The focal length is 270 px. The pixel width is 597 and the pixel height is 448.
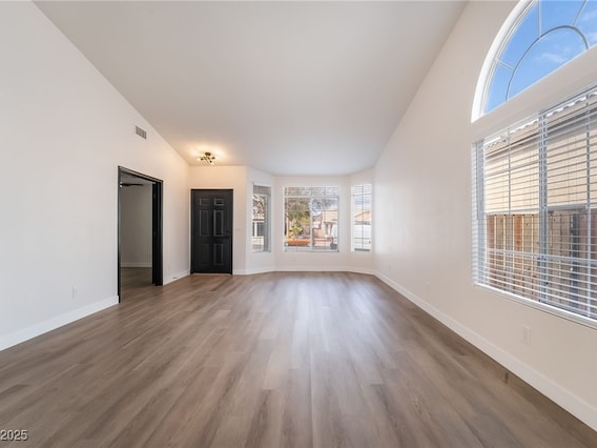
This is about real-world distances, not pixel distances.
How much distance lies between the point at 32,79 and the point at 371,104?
421 centimetres

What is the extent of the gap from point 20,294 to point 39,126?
5.85ft

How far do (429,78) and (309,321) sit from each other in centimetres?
351

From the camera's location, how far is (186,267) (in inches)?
263

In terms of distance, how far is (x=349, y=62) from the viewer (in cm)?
348

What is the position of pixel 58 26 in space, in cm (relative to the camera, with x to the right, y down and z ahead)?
(-278, -228, 320)

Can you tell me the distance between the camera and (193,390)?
1898 millimetres

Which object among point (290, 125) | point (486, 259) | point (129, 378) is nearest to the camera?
point (129, 378)

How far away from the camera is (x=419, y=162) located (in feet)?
12.7

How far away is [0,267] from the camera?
2.63 meters

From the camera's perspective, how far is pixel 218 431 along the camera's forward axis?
1508 mm

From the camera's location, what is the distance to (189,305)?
4.07m

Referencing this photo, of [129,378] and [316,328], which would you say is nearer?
[129,378]

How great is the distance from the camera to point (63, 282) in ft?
10.8

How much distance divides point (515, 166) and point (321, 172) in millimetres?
5229

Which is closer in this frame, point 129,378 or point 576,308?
point 576,308

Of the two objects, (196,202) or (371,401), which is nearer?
(371,401)

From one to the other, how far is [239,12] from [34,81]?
2305 mm

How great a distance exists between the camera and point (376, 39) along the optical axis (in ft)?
10.3

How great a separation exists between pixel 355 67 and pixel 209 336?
3.74 metres

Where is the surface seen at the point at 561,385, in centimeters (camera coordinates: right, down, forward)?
(169, 104, 169)

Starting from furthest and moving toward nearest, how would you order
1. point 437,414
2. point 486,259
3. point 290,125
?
point 290,125 > point 486,259 > point 437,414

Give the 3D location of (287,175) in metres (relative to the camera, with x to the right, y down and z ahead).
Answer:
(-0.29, -1.34, 7.41)
